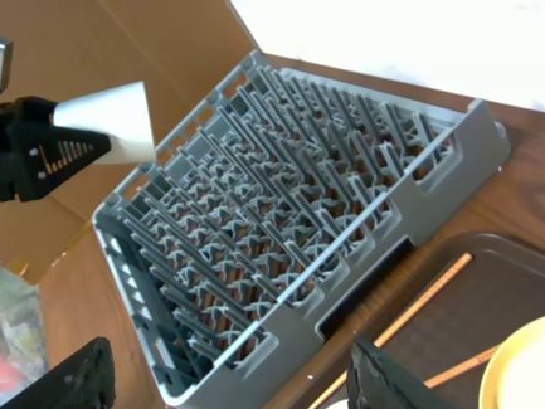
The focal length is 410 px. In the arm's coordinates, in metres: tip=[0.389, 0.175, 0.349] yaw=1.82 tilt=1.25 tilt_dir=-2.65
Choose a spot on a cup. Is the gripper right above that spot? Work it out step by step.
Cup: at (115, 120)
Spot straight below the gripper: below the picture
Gap right in the picture ~ -0.144 m
Gap up in the picture ~ 0.271 m
Picture right, in the arm's axes = (cos(yaw), sin(yaw)) = (cos(1.82), sin(1.82)) = (-0.247, 0.969)
Picture up, in the arm's axes = (-sin(yaw), cos(yaw)) = (-0.969, -0.247)
Move = gap right * picture right + gap up * picture up = -0.144 * (-0.247, 0.969) + 0.271 * (-0.969, -0.247) = (-0.227, -0.206) m
New position = tip + move = (0.389, 0.175) + (-0.227, -0.206) = (0.162, -0.031) m
Distance to move = sqrt((-0.227)**2 + (-0.206)**2) = 0.307 m
Lined up (within 0.02 m)? 0.307 >= 0.02, so no
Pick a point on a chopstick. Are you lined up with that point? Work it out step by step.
Chopstick: at (418, 308)
Spot straight below the gripper: below the picture
Gap right in the picture ~ 0.000 m
Gap up in the picture ~ 0.189 m
Picture right, in the arm's axes = (cos(yaw), sin(yaw)) = (cos(1.82), sin(1.82)) = (-0.247, 0.969)
Picture up, in the arm's axes = (-sin(yaw), cos(yaw)) = (-0.969, -0.247)
Move = gap right * picture right + gap up * picture up = 0.000 * (-0.247, 0.969) + 0.189 * (-0.969, -0.247) = (-0.183, -0.047) m
New position = tip + move = (0.389, 0.175) + (-0.183, -0.047) = (0.206, 0.128) m
Distance to move = sqrt((-0.183)**2 + (-0.047)**2) = 0.189 m
Lined up (within 0.02 m)? 0.189 >= 0.02, so no
